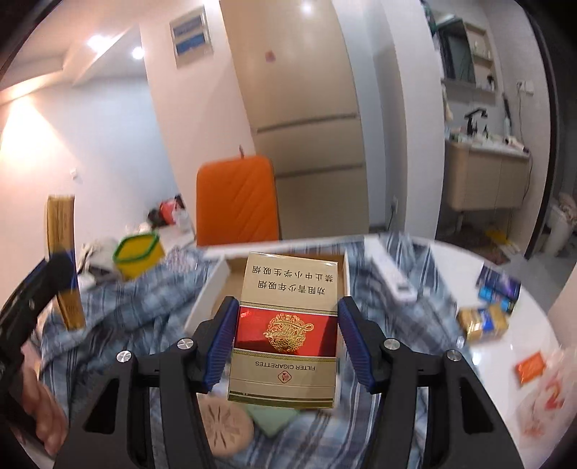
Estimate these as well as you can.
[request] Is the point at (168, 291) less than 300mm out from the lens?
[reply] no
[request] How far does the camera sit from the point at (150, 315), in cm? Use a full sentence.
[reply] The z-distance from the camera to the point at (150, 315) is 33.7cm.
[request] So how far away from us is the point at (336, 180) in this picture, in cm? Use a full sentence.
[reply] The depth of the point at (336, 180) is 103.5cm.
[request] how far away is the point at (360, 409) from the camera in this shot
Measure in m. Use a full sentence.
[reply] The depth of the point at (360, 409) is 0.186m.
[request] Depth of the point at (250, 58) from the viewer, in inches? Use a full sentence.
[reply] The point at (250, 58) appears at a camera distance of 28.9in.
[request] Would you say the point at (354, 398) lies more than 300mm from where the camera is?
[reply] no
